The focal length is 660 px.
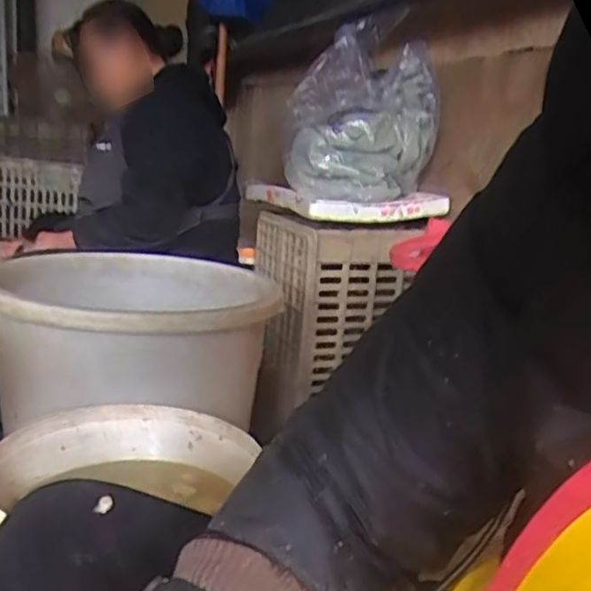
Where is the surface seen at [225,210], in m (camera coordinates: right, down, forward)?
(-0.167, -0.202, 1.559)

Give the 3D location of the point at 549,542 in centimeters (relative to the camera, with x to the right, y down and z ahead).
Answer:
(7.4, 7.2, 18.9)

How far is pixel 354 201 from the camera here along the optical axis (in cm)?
132.0

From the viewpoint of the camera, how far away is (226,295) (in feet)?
4.279

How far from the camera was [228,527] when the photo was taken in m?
0.324

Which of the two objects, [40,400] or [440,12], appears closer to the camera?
[40,400]

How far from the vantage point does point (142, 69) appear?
4.981 feet

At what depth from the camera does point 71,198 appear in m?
2.448

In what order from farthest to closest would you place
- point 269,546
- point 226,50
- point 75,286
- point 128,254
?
point 226,50 > point 128,254 > point 75,286 > point 269,546

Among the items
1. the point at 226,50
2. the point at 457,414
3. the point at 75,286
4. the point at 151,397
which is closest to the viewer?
the point at 457,414

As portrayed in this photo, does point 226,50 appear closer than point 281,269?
No

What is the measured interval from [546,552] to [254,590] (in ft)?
0.497

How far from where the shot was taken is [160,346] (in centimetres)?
90.0

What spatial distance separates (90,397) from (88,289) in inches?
12.17

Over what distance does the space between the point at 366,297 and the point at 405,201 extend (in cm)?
21.0

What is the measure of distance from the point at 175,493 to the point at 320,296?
0.582 meters

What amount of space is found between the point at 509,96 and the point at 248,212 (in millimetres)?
670

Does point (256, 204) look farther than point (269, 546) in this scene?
Yes

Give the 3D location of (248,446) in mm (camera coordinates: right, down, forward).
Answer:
(-59, 192, 830)

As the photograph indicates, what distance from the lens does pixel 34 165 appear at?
2378 mm

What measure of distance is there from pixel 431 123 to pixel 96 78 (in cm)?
75.1

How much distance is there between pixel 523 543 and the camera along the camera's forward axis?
0.198 metres

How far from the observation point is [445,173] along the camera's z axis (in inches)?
54.83
